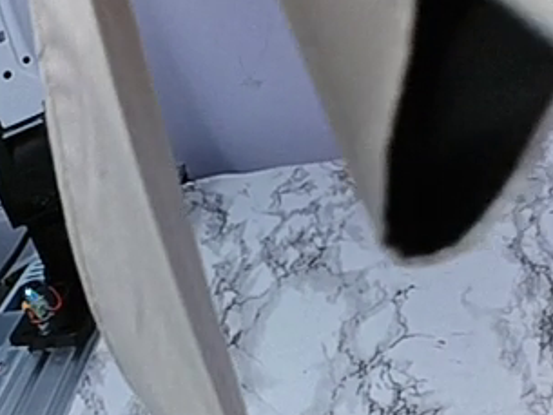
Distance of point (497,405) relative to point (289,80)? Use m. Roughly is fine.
0.43 meters.

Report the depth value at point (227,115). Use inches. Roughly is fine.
26 inches.

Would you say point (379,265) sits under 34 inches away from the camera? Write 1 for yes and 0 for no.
1

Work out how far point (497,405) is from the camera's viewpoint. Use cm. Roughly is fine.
30 centimeters.

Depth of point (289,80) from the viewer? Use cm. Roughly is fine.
64 centimeters.

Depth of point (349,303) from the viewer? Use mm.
412 millimeters.

